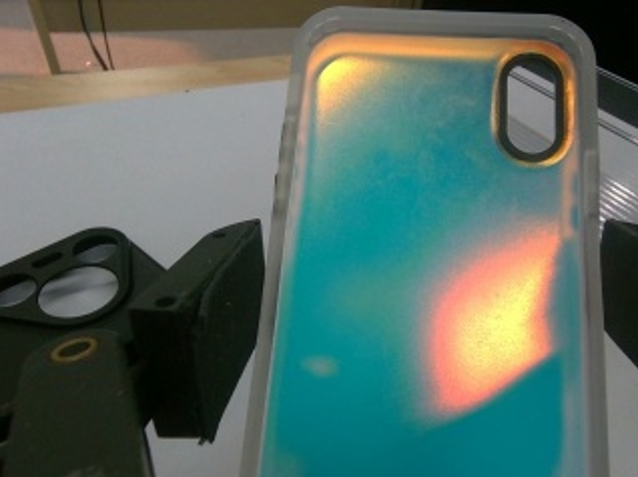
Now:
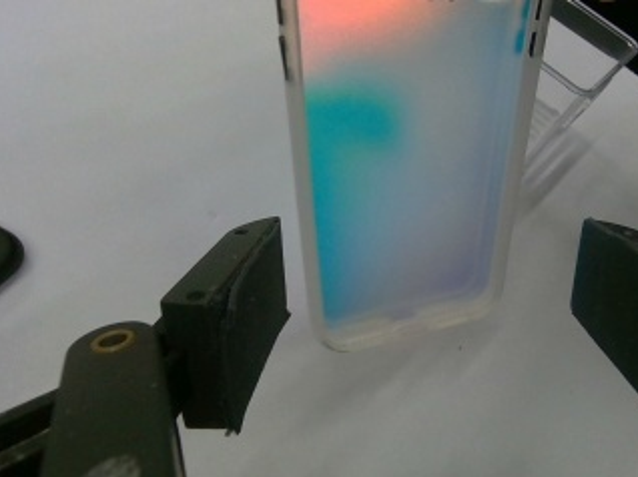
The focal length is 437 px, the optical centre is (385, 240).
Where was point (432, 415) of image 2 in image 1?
out of view
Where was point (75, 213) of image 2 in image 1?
hidden
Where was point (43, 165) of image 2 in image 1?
hidden
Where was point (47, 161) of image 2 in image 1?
hidden
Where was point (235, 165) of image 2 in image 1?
hidden
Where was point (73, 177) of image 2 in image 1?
hidden
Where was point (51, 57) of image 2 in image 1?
[242, 164]
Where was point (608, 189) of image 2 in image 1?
out of view
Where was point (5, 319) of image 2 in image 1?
hidden
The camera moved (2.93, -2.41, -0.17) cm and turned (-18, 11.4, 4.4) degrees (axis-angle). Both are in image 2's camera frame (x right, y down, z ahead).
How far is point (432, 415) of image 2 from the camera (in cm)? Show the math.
Match in image 1: out of view, so can't triangulate
Estimated depth ≈ 19.4 cm
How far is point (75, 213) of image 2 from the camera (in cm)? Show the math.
Match in image 1: hidden, so can't triangulate
Estimated depth ≈ 19.8 cm
